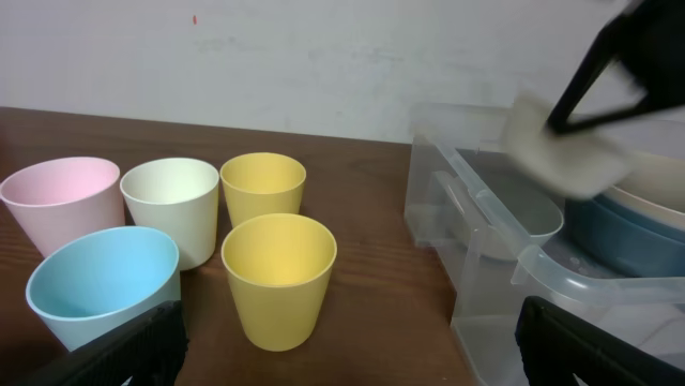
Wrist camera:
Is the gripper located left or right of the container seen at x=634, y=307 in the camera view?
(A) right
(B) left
(B) left
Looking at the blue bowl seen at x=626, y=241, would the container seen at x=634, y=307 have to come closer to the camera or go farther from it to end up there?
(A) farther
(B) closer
(A) farther
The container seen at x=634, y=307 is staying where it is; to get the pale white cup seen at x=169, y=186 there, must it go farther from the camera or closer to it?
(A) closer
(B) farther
(A) closer
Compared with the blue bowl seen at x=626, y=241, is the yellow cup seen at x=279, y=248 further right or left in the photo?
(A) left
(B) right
(A) left
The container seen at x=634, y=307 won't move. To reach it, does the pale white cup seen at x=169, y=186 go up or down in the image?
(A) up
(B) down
(B) down
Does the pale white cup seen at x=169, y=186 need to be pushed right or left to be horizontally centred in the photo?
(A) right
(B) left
(A) right
